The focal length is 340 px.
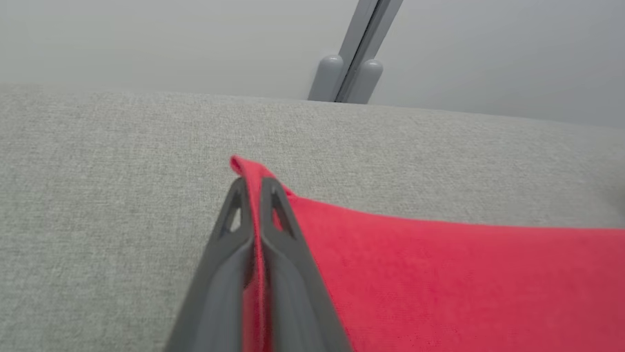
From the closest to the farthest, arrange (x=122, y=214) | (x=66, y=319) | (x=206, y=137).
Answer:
1. (x=66, y=319)
2. (x=122, y=214)
3. (x=206, y=137)

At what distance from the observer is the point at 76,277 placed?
139 mm

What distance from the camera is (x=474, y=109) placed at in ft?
2.25

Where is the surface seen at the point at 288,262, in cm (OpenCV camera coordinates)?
(-0.5, 1.9, 7.4)

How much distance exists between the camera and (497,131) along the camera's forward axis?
1.042ft

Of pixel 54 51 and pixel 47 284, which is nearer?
pixel 47 284

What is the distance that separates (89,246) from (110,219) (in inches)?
0.68

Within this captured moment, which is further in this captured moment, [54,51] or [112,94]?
[54,51]

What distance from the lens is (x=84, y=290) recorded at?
0.14m

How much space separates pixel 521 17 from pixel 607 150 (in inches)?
11.56

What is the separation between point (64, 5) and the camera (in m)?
0.42

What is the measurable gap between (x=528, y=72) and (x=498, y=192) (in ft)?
1.60

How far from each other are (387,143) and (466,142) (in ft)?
0.24

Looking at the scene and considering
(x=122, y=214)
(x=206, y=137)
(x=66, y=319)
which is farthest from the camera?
(x=206, y=137)

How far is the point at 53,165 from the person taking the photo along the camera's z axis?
0.17 meters

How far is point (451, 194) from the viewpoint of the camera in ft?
0.78

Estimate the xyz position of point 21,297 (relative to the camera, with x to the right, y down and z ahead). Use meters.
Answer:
(-0.124, 0.053, 0.127)

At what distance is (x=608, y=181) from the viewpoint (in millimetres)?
302

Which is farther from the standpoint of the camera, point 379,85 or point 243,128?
point 379,85

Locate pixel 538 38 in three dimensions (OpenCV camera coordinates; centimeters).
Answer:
(35.8, -22.0, 57.4)

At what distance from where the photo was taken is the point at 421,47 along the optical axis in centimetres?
56.4

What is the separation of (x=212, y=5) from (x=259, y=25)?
7.2 centimetres

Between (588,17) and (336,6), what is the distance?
0.39m
